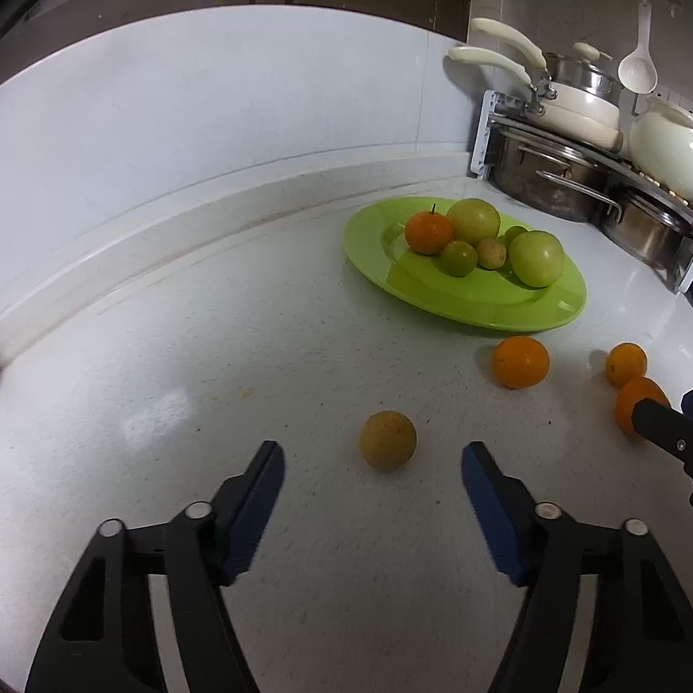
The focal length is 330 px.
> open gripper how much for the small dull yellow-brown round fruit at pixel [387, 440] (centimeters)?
roughly 2.6 cm
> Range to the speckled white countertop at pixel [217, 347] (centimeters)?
Looks like 19.3 cm.
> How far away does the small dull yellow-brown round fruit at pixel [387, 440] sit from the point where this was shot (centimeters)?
It's about 13.7 cm away.
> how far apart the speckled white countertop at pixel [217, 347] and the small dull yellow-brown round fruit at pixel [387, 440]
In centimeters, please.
That's roughly 12.8 cm.
